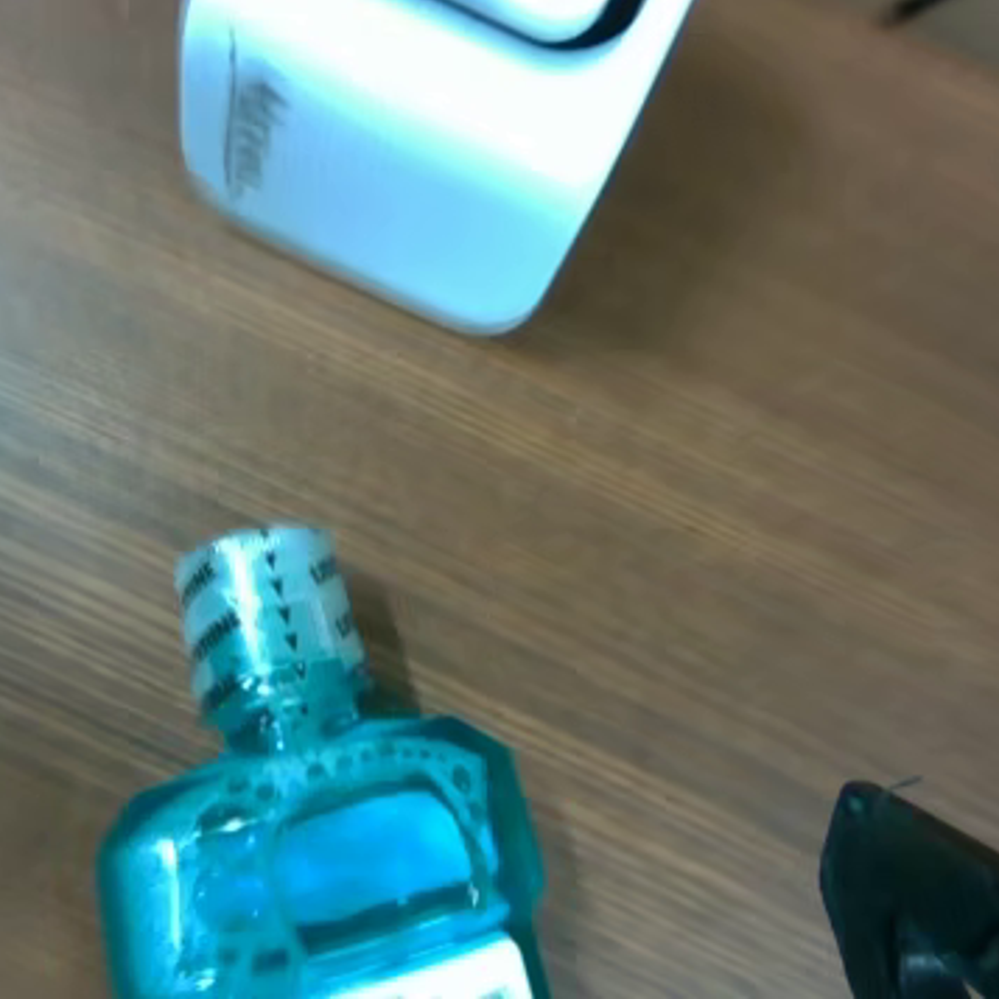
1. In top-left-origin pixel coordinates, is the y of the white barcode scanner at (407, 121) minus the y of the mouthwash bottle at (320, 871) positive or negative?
Negative.
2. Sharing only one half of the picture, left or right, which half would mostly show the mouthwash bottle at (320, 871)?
Left.
